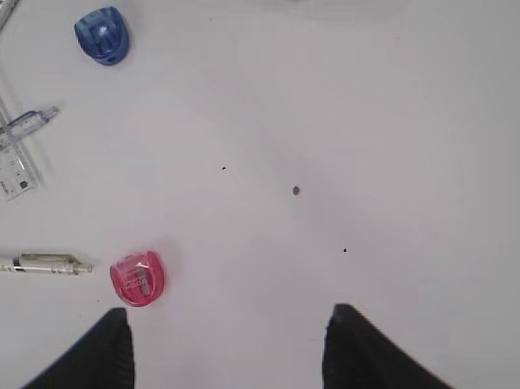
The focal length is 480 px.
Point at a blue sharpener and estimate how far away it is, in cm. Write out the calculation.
Position in the image: (102, 34)
Edge pixels: (80, 45), (128, 29)
Size in pixels = sqrt((128 - 80)^2 + (45 - 29)^2) = 51 px
Actual size ≈ 3.9 cm
Depth = focal length * actual size / size in pixels = 480 * 3.9 / 51 = 36.7 cm
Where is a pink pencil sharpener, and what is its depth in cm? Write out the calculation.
Position in the image: (137, 277)
Edge pixels: (115, 291), (163, 267)
Size in pixels = sqrt((163 - 115)^2 + (291 - 267)^2) = 54 px
Actual size ≈ 4.0 cm
Depth = focal length * actual size / size in pixels = 480 * 4.0 / 54 = 35.6 cm
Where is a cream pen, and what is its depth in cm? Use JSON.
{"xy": [6, 263], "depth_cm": 39.3}
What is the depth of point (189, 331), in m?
0.38
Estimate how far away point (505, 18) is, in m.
0.35
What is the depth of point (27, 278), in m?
0.40
